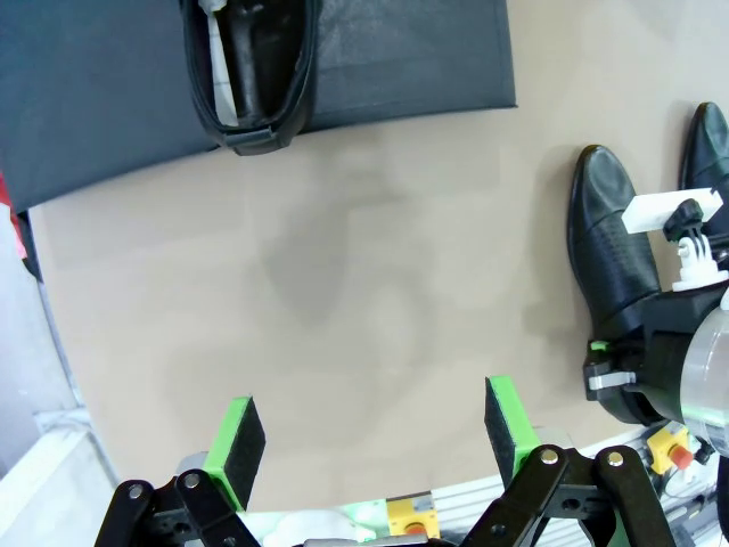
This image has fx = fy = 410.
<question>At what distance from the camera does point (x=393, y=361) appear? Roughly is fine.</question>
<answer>39 centimetres</answer>
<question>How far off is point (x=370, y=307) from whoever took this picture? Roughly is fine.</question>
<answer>37 centimetres</answer>
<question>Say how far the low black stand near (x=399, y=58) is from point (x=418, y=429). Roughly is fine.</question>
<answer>34 centimetres</answer>
